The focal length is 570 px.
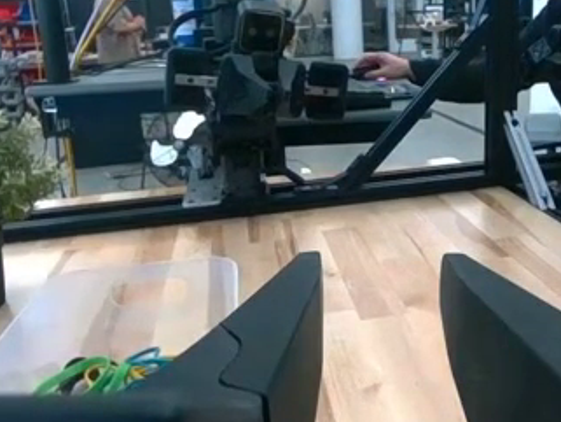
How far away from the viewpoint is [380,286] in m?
0.420

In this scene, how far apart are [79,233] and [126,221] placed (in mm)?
44

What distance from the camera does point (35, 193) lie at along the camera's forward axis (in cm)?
45.8

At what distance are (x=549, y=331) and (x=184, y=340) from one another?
33.2 centimetres

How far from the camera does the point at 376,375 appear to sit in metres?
0.337

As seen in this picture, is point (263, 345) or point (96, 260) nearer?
point (263, 345)

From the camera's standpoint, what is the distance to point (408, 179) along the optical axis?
59.0cm

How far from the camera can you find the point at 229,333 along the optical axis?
7.4cm

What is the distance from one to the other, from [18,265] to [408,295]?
1.057 feet

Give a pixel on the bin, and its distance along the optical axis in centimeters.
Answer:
(119,303), 42.8 centimeters

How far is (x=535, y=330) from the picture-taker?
0.072m

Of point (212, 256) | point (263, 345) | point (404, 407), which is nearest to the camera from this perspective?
point (263, 345)

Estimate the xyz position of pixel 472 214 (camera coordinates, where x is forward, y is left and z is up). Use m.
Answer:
(0.511, -0.178, -0.003)

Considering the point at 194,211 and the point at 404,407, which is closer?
the point at 404,407

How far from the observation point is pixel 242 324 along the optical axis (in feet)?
0.252

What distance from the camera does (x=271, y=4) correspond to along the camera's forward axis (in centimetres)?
51.5

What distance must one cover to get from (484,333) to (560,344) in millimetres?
15

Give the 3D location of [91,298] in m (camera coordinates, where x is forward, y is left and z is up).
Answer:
(0.436, 0.138, -0.064)
